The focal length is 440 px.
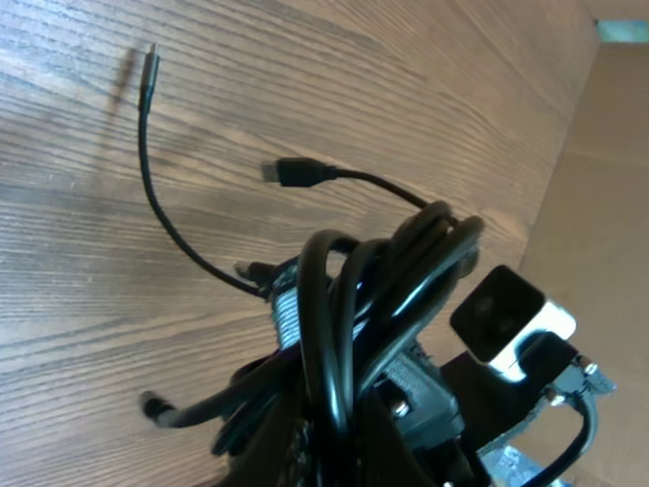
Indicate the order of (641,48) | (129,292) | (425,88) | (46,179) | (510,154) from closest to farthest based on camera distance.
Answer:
(46,179), (129,292), (425,88), (510,154), (641,48)

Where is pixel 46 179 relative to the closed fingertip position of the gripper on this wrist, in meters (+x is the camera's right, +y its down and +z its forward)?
(-0.175, -0.074, 0.182)

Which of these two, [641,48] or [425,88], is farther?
[641,48]

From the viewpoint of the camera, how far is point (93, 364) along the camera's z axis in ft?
1.107

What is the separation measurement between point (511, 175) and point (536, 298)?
2.044 ft

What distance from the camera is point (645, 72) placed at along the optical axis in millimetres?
777

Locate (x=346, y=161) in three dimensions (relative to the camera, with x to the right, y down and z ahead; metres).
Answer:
(0.023, -0.085, 0.454)

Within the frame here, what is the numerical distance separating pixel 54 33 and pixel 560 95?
79.3 cm

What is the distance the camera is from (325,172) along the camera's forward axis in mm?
436

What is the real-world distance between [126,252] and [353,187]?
23.9 centimetres

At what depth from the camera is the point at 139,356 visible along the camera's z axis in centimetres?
36.2

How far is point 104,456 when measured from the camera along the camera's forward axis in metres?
0.369

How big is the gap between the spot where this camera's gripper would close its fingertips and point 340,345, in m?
0.018

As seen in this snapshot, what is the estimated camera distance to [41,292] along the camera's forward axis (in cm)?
29.6

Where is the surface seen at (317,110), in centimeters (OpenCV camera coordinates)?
(-0.6, -12.3, 40.6)

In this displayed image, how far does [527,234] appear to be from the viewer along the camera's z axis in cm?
88.1

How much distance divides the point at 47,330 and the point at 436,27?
0.470 meters

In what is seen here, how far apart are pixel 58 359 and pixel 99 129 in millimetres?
166

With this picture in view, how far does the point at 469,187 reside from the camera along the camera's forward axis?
0.653 meters

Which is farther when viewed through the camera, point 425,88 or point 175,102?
point 425,88

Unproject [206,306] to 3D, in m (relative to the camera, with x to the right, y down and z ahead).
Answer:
(-0.104, 0.055, 0.391)

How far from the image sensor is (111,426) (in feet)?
1.197

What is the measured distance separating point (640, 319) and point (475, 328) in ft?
2.445

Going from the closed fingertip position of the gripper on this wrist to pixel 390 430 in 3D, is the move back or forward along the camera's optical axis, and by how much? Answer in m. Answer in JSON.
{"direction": "back", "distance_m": 0.027}

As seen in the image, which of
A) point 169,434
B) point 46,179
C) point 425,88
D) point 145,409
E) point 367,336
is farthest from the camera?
point 425,88

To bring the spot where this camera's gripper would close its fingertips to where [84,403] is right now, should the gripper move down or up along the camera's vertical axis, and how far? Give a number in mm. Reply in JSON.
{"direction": "down", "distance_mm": 90}
